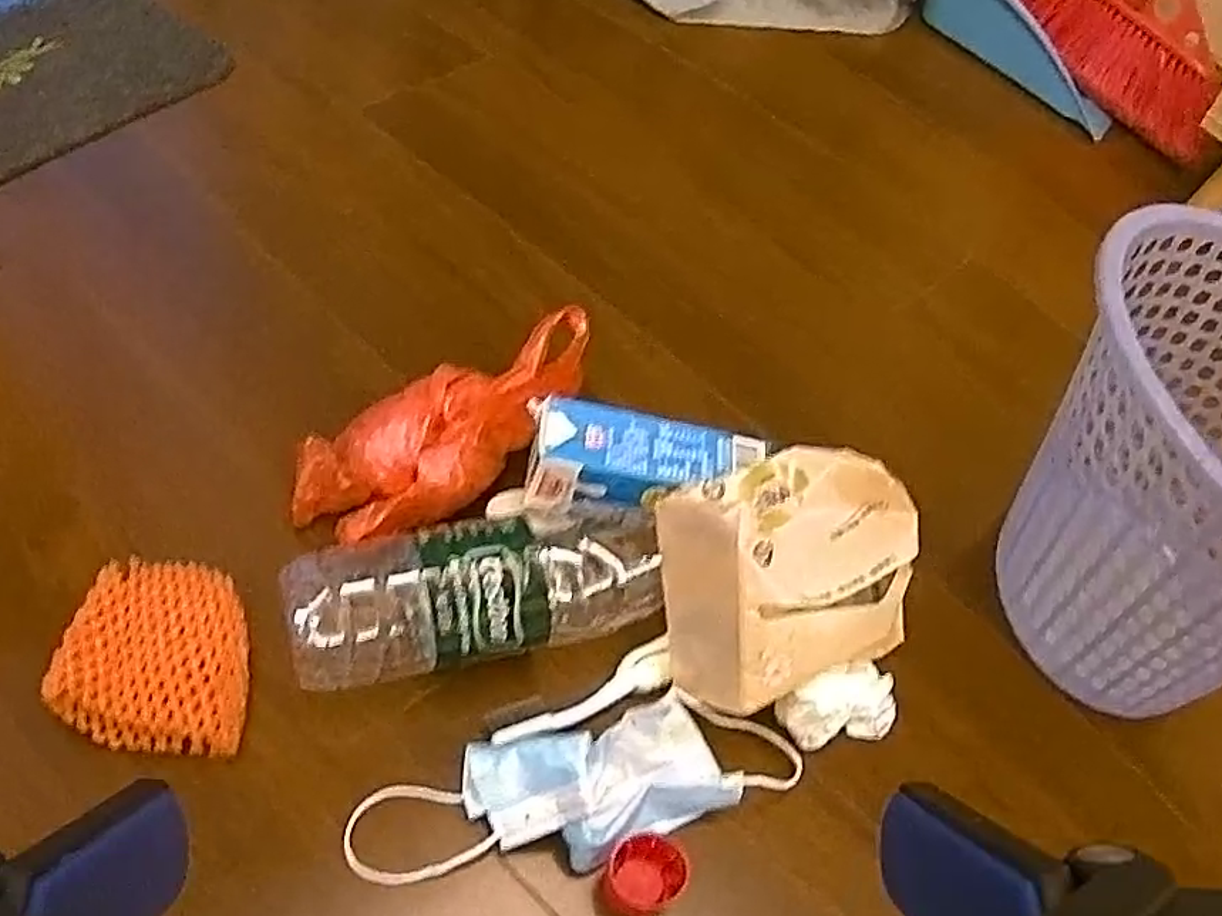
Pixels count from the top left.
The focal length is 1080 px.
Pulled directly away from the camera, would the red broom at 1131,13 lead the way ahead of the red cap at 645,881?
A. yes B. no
A
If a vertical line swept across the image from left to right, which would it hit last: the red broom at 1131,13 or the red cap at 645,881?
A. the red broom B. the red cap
A
